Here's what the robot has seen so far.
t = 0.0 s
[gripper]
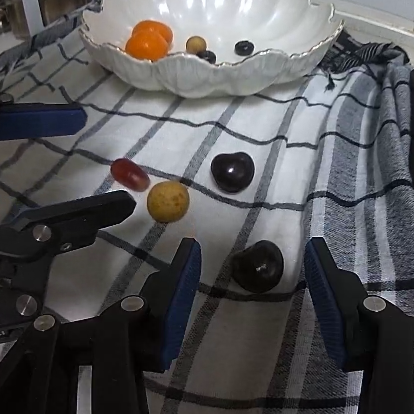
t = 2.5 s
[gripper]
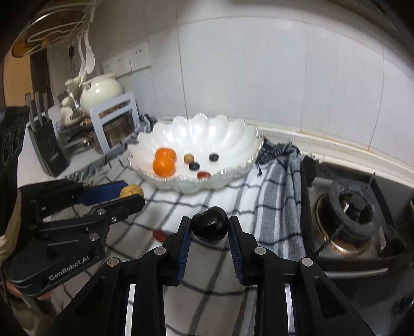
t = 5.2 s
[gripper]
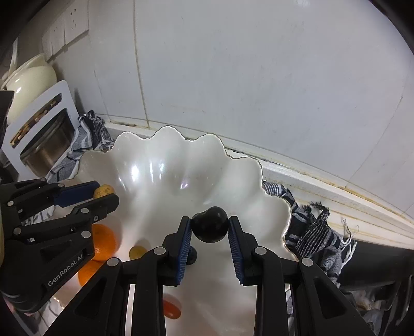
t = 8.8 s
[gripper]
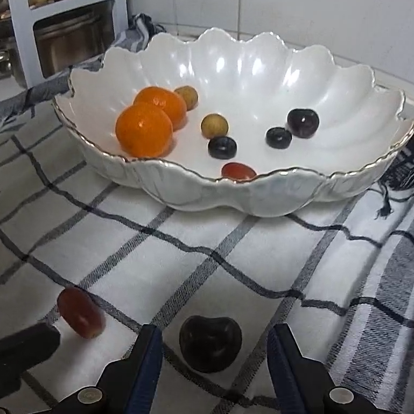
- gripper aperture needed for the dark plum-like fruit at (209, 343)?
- around 1.1 inches
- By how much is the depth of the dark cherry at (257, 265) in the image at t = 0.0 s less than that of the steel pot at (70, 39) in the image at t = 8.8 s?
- 8.6 inches
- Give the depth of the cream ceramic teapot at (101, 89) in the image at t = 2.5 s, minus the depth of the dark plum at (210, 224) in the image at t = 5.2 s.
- 9.3 inches
